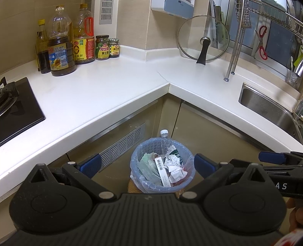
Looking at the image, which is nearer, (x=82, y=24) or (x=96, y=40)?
(x=82, y=24)

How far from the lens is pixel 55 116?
0.897 ft

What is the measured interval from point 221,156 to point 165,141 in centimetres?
24.4

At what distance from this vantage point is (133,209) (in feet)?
0.168

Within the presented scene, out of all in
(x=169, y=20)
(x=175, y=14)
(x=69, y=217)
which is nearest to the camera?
(x=69, y=217)

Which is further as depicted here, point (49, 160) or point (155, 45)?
point (155, 45)

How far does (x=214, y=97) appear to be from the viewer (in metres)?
0.431

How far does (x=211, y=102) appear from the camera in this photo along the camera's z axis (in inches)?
15.82

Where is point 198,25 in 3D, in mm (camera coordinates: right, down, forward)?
(329, -665, 769)

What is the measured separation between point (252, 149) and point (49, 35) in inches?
32.02

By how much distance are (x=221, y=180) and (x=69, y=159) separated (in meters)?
0.322

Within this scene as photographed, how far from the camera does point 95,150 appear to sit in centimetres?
35.4

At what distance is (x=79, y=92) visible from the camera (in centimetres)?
36.0

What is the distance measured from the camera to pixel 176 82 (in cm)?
47.3

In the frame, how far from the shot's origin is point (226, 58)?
0.779 m

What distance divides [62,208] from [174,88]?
459 millimetres

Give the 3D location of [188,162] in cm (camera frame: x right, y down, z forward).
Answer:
(14.7, 15.6, 53.6)
